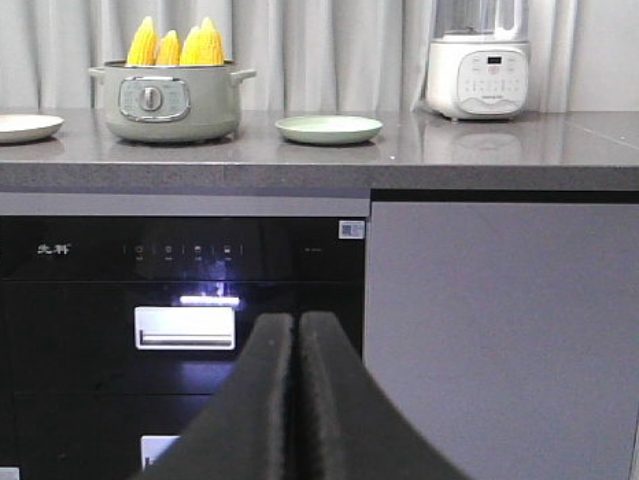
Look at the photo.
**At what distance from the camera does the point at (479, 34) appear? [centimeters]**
145.0 centimeters

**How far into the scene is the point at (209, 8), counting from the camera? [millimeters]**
1539 millimeters

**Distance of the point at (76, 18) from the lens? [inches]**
61.3 inches

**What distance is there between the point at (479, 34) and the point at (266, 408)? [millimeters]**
1481 millimeters

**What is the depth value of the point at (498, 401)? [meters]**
1.167 meters

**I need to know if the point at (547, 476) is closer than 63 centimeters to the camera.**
No

